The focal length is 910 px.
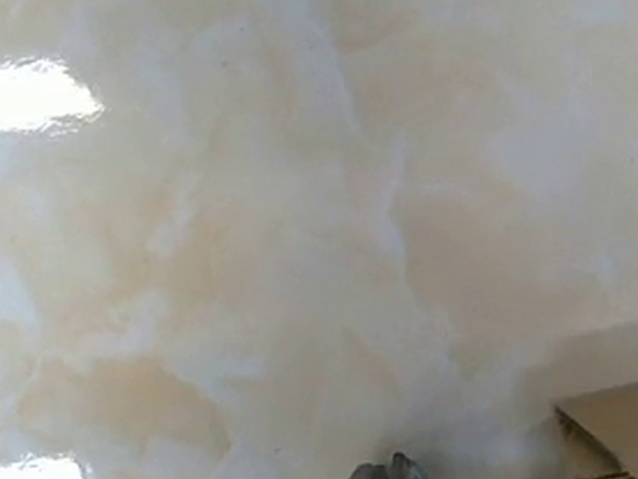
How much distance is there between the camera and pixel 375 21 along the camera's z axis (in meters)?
0.138

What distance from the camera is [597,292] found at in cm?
14.8

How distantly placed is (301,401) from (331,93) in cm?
4.8

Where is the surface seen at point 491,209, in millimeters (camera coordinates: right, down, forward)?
(27, -5, 144)

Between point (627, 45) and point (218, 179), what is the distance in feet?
0.219

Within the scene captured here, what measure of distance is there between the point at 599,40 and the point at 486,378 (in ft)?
0.185

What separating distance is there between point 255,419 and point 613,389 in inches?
2.40

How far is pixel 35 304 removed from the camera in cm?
13.8

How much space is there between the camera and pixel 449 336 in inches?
5.74

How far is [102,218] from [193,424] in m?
0.034

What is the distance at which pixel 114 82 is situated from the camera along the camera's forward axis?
0.135 metres

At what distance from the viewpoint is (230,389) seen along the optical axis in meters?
0.143

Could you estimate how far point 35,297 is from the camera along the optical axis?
13.8 cm

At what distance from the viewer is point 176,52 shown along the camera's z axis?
13.5cm

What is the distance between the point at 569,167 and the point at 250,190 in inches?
1.99

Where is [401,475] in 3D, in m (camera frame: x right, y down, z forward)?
(0.012, 0.035, 0.133)

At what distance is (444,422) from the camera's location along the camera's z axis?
14.8 centimetres

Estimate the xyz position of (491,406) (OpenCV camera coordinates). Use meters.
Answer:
(0.029, 0.028, 0.148)
